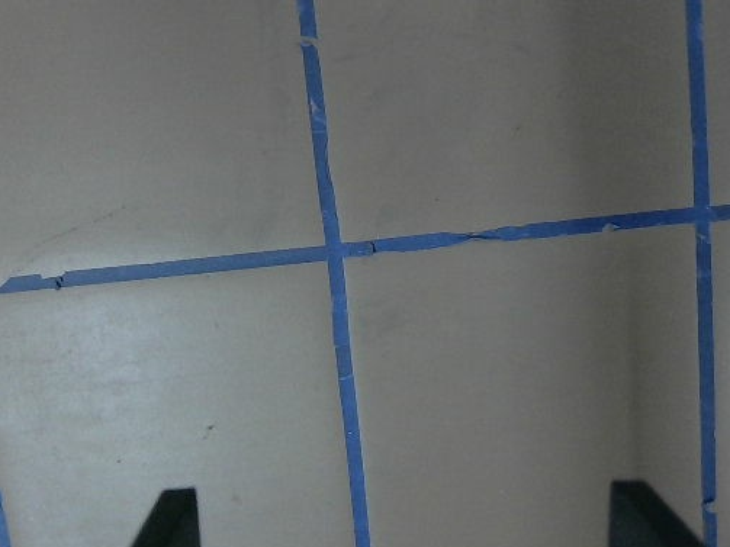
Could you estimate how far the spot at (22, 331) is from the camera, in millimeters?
441 mm
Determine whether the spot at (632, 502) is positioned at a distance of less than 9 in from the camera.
yes
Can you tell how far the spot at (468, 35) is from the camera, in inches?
16.4 in
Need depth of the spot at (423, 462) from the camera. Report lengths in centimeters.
46.1 cm
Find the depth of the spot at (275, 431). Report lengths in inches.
17.9 in
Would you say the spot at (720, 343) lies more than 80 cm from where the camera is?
no
